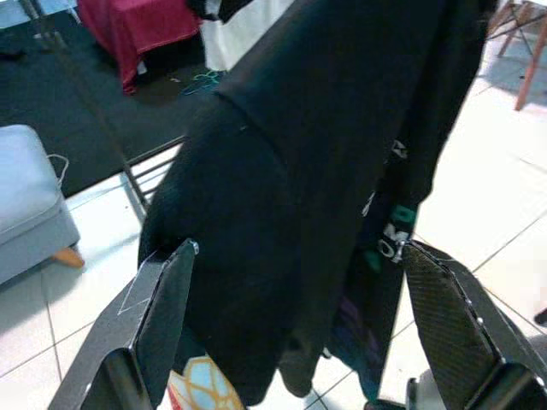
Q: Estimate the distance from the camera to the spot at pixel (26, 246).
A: ~955 millimeters
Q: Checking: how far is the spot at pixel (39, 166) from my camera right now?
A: ~1019 millimeters
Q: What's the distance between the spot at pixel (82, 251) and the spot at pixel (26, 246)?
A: ~238 millimeters
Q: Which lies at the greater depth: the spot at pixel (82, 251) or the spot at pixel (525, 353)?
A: The spot at pixel (82, 251)
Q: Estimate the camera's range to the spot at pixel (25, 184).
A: ~940 millimeters
